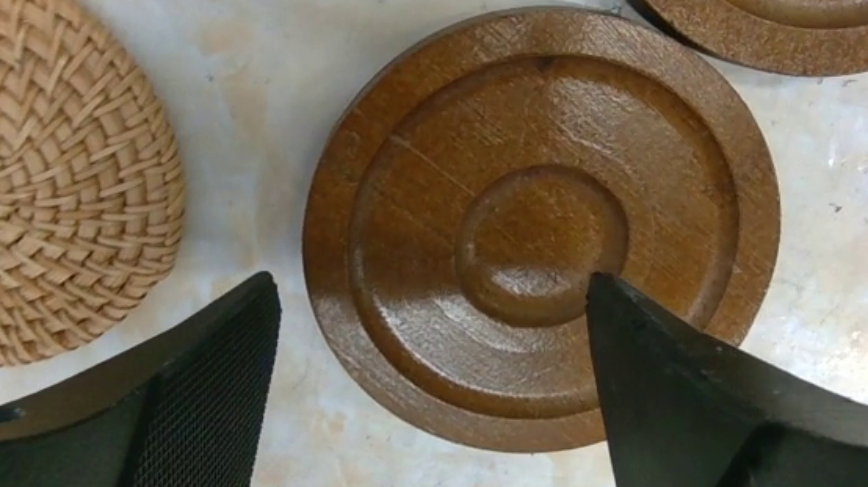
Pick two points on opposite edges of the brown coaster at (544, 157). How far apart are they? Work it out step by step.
Physical size ≈ 10.7 cm
Edge pixels: (341, 361), (727, 86)
Apparent size = √((727 − 341)² + (361 − 86)²) = 474 px
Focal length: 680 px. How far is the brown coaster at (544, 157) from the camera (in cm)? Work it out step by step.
Distance from the camera = focal length × physical size ÷ apparent size = 680 × 10.7 ÷ 474 = 15.4 cm
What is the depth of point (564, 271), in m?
0.16
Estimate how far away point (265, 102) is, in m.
0.15
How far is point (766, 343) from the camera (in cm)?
17.7
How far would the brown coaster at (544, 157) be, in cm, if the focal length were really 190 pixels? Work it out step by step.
Distance from the camera = focal length × physical size ÷ apparent size = 190 × 10.7 ÷ 474 = 4.3 cm
